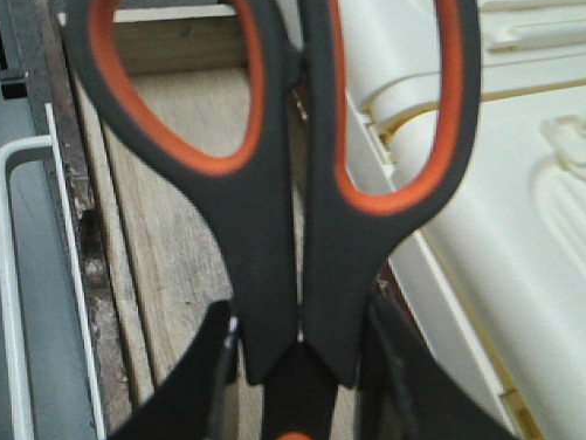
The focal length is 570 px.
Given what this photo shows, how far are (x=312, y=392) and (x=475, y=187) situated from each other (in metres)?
0.118

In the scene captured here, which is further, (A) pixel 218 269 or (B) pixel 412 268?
(A) pixel 218 269

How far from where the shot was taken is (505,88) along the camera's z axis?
9.46 inches

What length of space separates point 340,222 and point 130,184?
9.63 inches

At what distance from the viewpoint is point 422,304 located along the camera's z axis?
0.785 ft

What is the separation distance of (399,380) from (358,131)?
0.604 ft

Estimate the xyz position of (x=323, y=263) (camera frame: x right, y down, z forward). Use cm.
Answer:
(0.6, 0.9, 11.5)

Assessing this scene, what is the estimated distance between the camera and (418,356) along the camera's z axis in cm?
9.2

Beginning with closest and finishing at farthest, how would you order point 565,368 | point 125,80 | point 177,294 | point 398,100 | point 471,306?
1. point 125,80
2. point 565,368
3. point 471,306
4. point 398,100
5. point 177,294

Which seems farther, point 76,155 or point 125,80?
point 76,155

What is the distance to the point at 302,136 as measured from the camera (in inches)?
10.74

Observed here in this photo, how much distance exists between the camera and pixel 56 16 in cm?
30.3

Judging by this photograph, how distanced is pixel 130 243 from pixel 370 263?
0.735ft

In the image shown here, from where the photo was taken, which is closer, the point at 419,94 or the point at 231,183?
the point at 231,183

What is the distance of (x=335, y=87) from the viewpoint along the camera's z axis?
109 mm

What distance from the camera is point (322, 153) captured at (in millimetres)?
111

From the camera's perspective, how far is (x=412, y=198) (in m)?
0.111

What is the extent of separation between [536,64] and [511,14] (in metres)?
0.028

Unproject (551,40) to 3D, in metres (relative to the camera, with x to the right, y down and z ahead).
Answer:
(0.118, -0.082, 0.258)

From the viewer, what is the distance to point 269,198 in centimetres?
11.3

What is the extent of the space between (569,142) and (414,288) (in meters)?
0.085

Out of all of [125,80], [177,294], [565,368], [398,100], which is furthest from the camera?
[177,294]

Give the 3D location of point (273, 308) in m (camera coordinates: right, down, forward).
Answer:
(-0.004, 0.018, 0.118)
